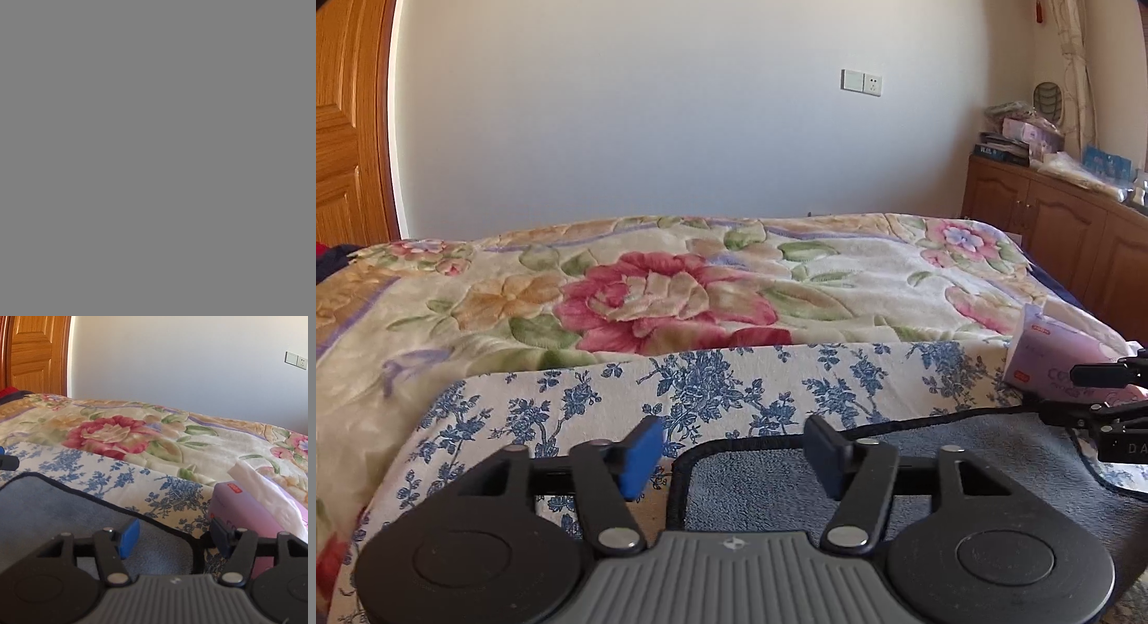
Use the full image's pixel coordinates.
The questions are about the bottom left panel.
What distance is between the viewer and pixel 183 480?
0.979 feet

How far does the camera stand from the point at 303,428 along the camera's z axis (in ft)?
3.569

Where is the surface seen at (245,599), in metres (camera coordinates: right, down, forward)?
(0.025, 0.037, 0.042)

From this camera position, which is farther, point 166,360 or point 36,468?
point 166,360

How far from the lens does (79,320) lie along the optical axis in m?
1.339

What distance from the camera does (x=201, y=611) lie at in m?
0.041

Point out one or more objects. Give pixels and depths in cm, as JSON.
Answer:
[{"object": "floral blanket", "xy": [149, 434], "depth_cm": 52.5}, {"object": "towel", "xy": [43, 513], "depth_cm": 21.1}, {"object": "tissue pack", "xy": [248, 510], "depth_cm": 16.4}]

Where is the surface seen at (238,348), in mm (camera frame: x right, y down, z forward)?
(544, -840, 1047)

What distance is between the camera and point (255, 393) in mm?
1149

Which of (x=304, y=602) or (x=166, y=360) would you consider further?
(x=166, y=360)

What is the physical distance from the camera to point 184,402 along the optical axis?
1388 millimetres

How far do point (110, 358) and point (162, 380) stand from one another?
0.517m

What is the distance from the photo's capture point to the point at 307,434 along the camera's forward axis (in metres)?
1.091

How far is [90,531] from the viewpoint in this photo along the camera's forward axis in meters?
0.197

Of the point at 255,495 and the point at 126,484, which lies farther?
the point at 126,484

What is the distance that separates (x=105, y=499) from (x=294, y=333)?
149.6 centimetres

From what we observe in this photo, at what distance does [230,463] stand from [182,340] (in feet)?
3.939

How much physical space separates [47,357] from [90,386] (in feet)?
1.717
